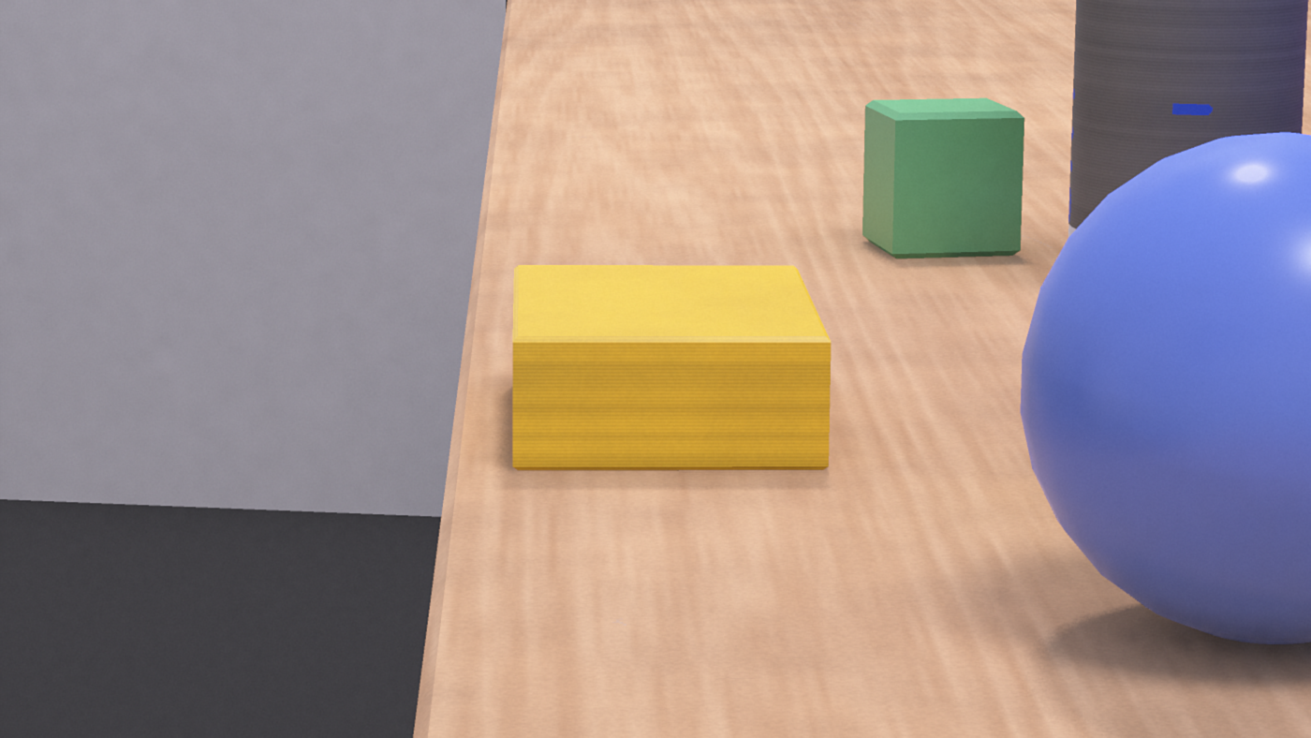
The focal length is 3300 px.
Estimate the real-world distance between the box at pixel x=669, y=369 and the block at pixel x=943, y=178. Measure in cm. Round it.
About 21 centimetres.
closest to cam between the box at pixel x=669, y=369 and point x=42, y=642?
The box at pixel x=669, y=369.
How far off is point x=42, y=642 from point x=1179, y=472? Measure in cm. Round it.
About 288 centimetres.
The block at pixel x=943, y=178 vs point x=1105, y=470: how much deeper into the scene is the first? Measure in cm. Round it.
About 30 centimetres.
